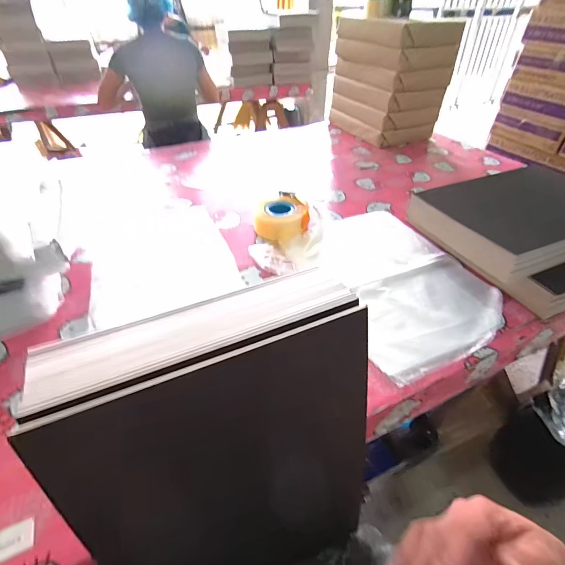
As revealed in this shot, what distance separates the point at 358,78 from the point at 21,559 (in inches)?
55.32

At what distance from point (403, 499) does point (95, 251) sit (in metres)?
1.207

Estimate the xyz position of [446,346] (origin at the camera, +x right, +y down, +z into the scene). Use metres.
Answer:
(0.276, 0.108, 0.568)

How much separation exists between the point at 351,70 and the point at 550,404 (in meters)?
1.260

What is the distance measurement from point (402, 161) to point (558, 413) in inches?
36.33

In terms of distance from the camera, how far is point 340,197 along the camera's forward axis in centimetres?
95.6

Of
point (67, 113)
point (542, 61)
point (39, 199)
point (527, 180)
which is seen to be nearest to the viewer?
point (39, 199)

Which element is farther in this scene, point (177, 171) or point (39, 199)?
point (177, 171)

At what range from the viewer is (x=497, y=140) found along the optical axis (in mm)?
1843

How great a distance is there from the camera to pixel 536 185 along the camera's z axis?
2.995 ft

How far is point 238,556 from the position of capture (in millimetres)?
420

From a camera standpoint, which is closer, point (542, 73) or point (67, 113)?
point (542, 73)

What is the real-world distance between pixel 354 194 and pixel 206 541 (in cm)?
86.5

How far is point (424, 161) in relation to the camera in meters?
1.154

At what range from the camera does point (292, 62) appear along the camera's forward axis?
2046 mm

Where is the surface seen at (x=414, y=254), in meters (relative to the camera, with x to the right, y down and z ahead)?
(0.294, -0.062, 0.752)

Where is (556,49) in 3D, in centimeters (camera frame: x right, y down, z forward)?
(121.0, -102.7, 148.5)

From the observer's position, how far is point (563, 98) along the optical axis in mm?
1539

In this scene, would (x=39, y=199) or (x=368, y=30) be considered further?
(x=368, y=30)

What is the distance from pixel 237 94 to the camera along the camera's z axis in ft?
6.784

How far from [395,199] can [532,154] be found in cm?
129.2

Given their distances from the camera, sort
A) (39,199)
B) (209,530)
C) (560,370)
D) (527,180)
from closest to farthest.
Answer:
(209,530)
(39,199)
(527,180)
(560,370)

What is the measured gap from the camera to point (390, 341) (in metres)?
0.592
